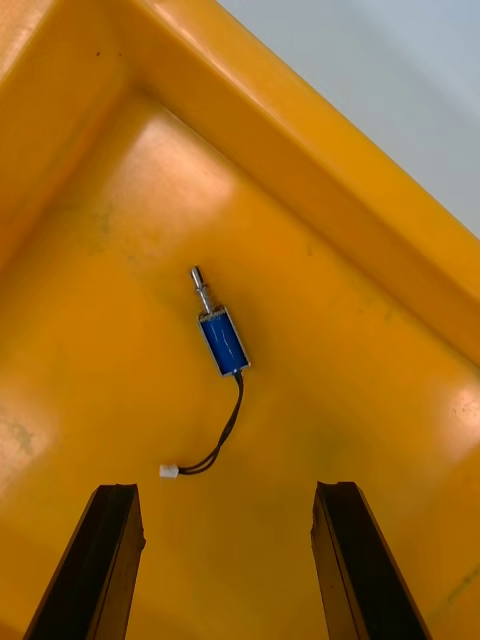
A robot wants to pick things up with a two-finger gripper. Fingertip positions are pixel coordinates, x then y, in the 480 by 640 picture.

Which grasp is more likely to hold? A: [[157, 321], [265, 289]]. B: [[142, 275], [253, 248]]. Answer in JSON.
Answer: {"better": "A", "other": "blocked"}

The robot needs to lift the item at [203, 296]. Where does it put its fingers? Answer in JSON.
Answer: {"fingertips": [[178, 333], [250, 304]]}

